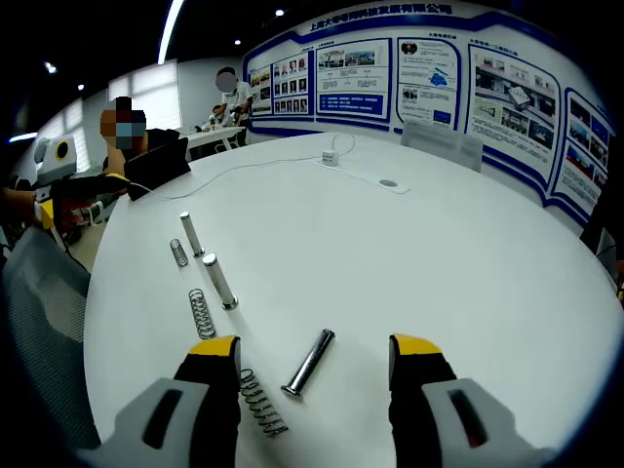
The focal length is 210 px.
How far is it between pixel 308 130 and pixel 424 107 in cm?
185.4

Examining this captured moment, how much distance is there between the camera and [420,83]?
4.480 feet

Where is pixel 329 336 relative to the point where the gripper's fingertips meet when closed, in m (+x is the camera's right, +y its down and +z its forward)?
(0.006, 0.009, 0.015)

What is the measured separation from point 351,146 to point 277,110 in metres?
3.233

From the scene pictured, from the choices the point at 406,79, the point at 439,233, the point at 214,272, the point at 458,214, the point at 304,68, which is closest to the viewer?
the point at 214,272

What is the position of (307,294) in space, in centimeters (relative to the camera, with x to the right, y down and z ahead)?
(-0.8, 5.0, 18.7)

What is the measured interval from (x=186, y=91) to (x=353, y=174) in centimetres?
465.4

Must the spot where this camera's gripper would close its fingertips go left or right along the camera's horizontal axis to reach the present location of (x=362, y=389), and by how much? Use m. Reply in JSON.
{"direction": "right", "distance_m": 0.029}

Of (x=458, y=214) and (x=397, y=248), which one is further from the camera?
(x=458, y=214)

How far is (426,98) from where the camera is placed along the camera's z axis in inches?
56.08

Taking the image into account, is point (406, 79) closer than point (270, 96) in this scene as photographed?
Yes

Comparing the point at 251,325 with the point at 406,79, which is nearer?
the point at 251,325

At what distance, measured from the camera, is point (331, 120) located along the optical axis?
2.452 metres

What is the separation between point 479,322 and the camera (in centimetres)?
14.5

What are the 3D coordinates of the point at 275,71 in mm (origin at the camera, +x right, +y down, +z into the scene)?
(-713, -3003, 2665)

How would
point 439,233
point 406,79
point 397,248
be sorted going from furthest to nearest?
point 406,79, point 439,233, point 397,248

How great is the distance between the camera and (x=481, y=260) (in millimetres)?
217

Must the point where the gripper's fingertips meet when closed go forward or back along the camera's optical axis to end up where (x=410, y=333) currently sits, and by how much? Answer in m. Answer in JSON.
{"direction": "forward", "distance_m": 0.023}

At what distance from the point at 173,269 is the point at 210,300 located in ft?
0.273

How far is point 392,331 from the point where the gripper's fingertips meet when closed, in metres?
0.069

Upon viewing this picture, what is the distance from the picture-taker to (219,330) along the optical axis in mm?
152

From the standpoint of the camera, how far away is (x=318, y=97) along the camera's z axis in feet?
7.848

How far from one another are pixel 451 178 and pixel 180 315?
0.693 m

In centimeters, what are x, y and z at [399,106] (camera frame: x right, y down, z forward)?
(87.9, -141.2, 169.0)

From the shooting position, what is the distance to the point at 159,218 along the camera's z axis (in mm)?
312

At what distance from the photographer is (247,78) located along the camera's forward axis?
10.921 feet

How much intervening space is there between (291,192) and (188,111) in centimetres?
455.4
